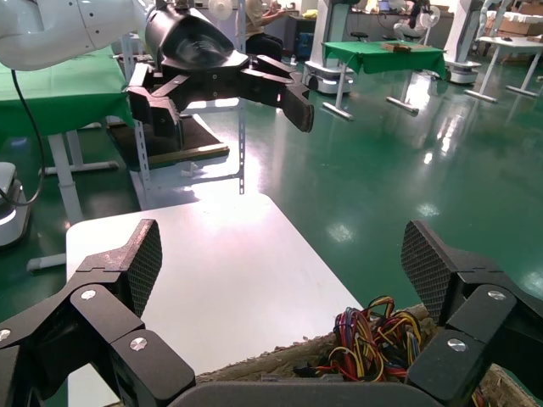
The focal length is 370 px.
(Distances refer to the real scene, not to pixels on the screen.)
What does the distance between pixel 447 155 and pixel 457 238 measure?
4.135ft

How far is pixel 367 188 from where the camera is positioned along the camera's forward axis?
2702mm

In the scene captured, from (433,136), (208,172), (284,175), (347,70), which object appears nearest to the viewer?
(208,172)

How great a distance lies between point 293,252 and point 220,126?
102.37 inches

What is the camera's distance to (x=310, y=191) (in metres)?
2.625

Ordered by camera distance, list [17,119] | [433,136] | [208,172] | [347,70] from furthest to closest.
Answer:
[347,70], [433,136], [208,172], [17,119]

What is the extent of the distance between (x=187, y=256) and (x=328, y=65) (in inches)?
164.12

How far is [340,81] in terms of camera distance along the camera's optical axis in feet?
13.152

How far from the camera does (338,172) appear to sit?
2.904 m

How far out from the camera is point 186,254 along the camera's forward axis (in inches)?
36.13

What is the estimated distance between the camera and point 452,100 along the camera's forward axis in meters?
4.704

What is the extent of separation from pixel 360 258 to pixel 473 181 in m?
1.467

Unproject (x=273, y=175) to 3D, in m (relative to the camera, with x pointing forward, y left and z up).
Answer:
(2.786, -0.013, 0.206)

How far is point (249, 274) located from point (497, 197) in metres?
2.510

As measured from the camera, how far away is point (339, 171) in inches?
114.34

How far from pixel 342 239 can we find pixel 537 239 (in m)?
1.233

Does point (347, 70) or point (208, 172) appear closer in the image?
point (208, 172)

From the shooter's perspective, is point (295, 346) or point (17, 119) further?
point (17, 119)

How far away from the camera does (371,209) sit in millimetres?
2483

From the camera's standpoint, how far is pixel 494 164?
3222mm

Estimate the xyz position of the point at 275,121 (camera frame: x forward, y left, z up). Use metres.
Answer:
(3.779, -0.035, 0.831)

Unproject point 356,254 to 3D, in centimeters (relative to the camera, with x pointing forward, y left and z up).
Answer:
(207.6, -47.2, -28.6)
